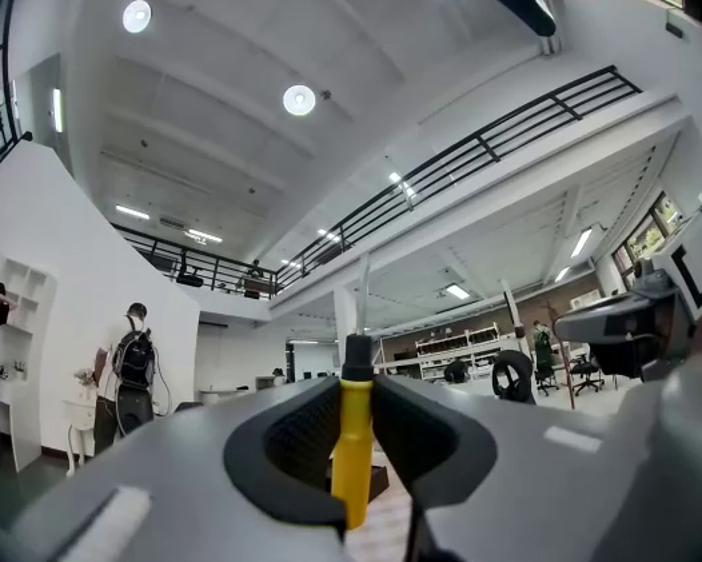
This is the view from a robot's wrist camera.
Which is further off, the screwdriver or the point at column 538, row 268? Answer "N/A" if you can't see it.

the point at column 538, row 268

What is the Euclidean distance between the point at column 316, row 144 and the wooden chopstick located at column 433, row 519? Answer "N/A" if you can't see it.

N/A

